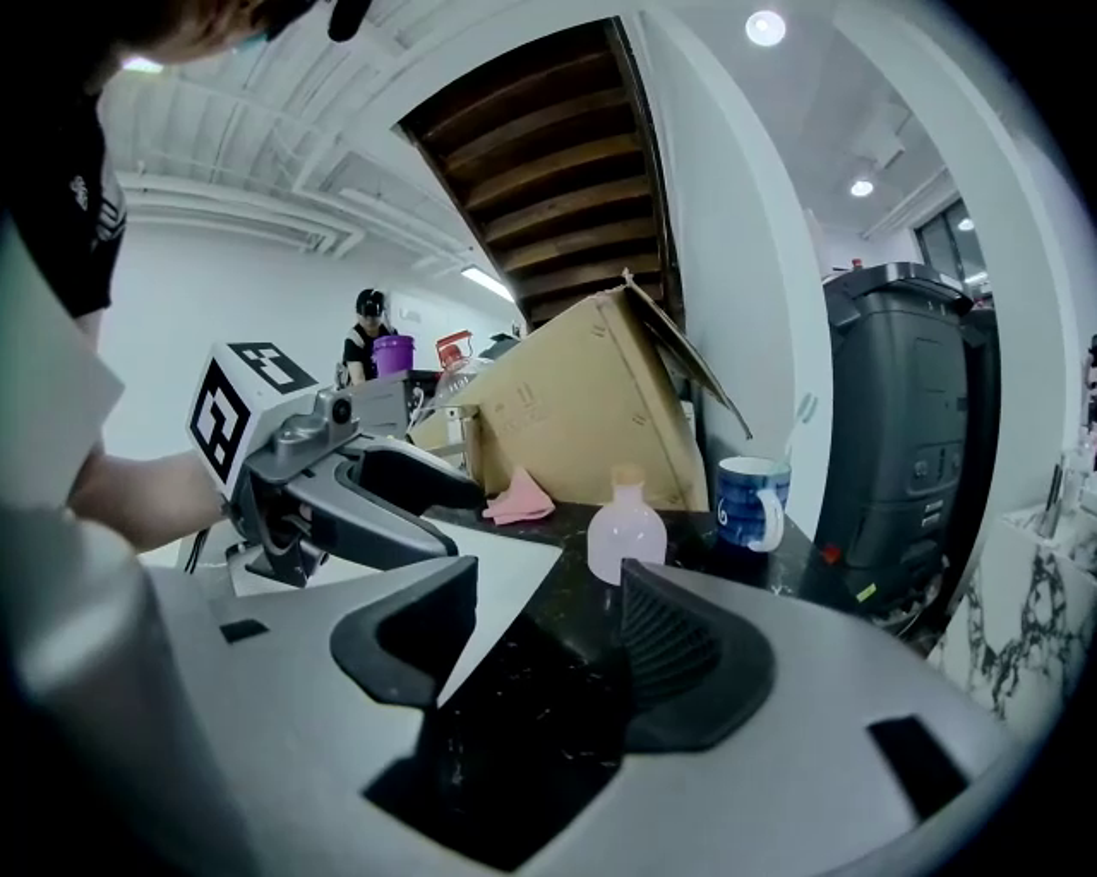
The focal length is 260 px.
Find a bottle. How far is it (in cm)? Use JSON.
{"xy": [626, 528], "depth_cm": 21.6}
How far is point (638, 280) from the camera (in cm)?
193.2
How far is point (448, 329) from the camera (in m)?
2.968
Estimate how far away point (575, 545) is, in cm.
29.2
